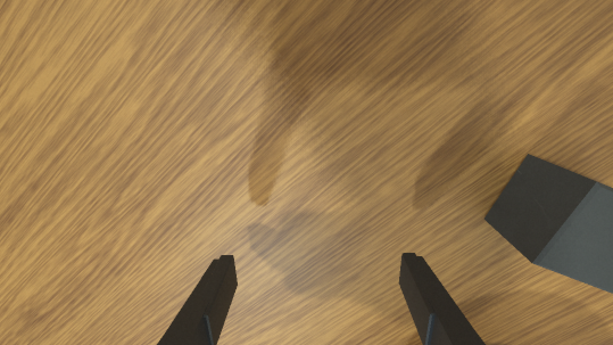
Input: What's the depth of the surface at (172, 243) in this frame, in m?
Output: 0.155 meters
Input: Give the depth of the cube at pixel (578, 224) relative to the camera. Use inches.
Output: 3.9 inches
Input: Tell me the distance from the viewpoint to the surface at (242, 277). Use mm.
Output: 160 millimeters
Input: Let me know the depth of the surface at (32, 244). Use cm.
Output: 16.1 centimeters
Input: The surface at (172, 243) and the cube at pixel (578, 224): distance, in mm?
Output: 181 millimeters
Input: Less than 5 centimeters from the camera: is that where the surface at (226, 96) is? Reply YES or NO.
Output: NO
